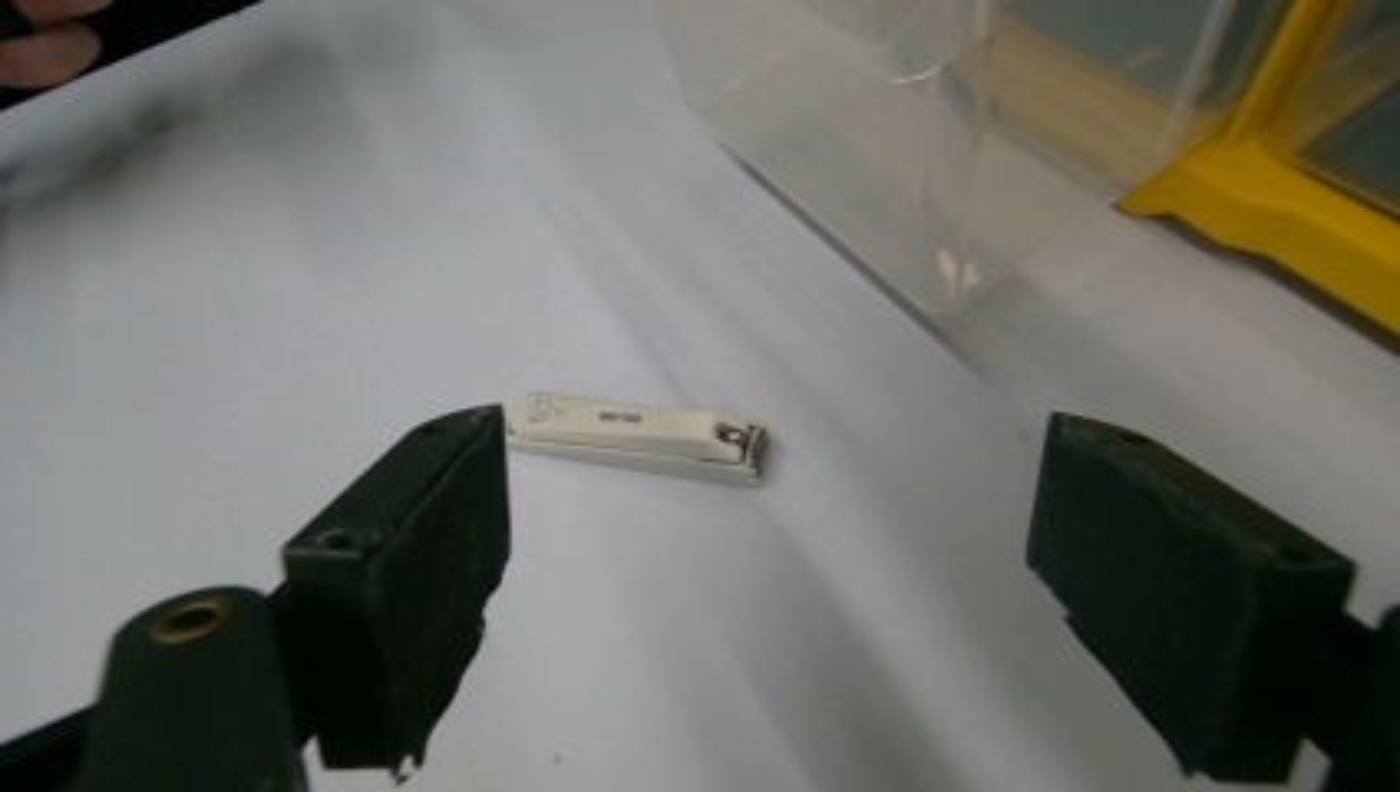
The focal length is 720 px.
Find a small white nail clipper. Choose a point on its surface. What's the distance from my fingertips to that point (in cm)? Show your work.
Where the fingertips would meet: pixel (755, 437), depth ≈ 11.2 cm
Small white nail clipper: pixel (638, 437), depth ≈ 17.3 cm
Ahead = object depth - fingertip depth = 17.3 - 11.2 = 6.1 cm
Right of the fingertips ≈ -2.3 cm
Down from the fingertips ≈ 0.3 cm
Straight-line distance = √(ahead² + right² + down²) = √(6.1² + (-2.3)² + 0.3²) = 6.5 cm
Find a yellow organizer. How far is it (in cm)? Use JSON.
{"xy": [1269, 212], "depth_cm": 16.3}
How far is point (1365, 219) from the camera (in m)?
0.155
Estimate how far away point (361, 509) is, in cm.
7.0
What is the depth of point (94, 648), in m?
0.183
